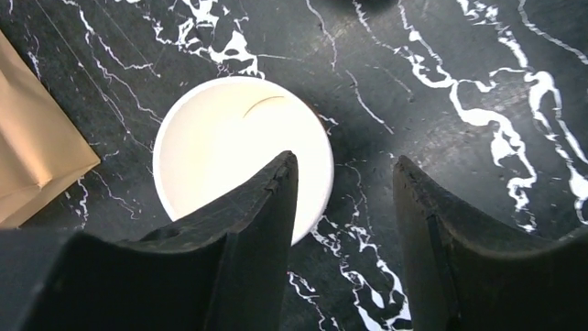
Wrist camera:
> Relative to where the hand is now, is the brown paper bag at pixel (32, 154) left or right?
left
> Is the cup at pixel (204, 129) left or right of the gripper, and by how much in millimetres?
left 70 millimeters
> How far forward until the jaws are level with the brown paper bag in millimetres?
approx. 53 millimeters
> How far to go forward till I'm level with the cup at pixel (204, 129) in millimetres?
approx. 39 millimeters
